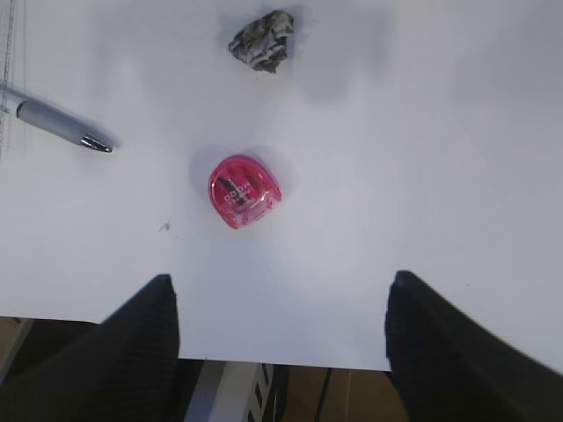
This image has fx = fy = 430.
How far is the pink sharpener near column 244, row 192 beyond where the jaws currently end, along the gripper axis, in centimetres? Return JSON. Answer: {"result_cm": 13.0}
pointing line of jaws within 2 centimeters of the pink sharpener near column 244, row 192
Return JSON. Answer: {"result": false}
